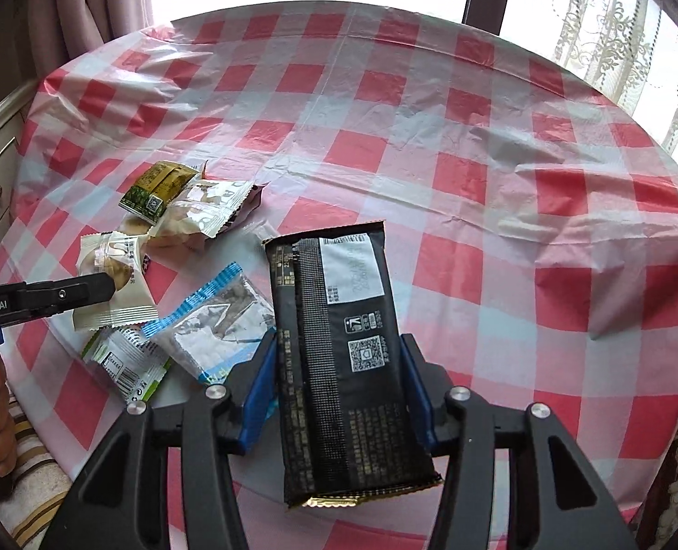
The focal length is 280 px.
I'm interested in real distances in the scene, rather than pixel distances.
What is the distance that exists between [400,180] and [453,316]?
5.54 inches

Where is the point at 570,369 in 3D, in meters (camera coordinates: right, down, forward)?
(0.186, 0.078, 0.161)

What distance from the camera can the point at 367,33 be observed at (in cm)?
29.3

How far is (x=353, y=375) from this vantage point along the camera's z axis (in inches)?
4.12

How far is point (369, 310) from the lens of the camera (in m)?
0.118

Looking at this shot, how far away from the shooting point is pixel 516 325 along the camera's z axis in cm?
18.6

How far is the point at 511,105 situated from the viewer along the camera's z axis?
0.858ft

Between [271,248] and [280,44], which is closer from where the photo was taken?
[271,248]

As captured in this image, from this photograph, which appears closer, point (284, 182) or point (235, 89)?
point (284, 182)

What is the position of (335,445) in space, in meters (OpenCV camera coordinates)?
(-0.001, 0.064, 0.092)

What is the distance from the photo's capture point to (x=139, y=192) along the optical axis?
0.644 feet

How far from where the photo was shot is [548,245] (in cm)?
20.7

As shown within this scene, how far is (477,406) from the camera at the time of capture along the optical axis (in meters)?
0.070

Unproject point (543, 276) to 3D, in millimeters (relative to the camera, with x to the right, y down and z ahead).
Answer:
(181, 3, 203)

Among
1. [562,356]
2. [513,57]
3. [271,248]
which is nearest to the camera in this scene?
[271,248]

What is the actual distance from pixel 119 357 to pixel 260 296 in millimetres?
105

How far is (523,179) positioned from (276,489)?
0.338 metres

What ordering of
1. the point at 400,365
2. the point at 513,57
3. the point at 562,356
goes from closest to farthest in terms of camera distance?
the point at 400,365 < the point at 562,356 < the point at 513,57

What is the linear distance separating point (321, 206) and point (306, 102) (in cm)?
17.4

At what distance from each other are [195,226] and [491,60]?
0.416 meters

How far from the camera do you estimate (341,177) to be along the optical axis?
261 millimetres

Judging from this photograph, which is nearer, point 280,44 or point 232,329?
point 232,329

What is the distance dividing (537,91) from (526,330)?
0.324m
